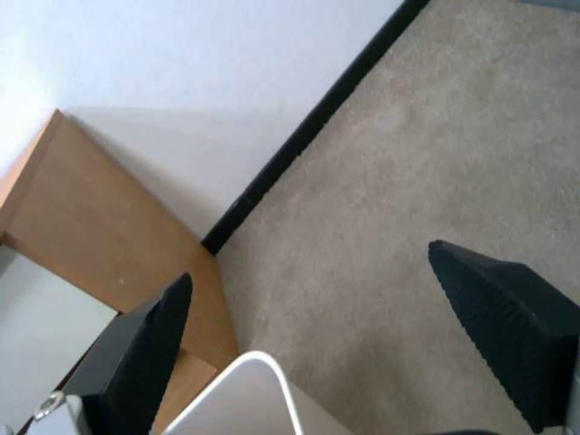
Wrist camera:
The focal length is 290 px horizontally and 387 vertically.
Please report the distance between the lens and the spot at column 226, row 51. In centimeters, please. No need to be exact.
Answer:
66 cm
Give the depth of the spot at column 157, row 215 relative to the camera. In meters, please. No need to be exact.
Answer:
0.70 m
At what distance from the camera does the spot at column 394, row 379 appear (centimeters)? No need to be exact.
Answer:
46 cm
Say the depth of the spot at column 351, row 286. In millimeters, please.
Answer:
574 mm
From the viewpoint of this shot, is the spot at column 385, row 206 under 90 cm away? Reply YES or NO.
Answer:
YES
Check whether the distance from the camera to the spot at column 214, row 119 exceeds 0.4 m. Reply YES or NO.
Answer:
YES
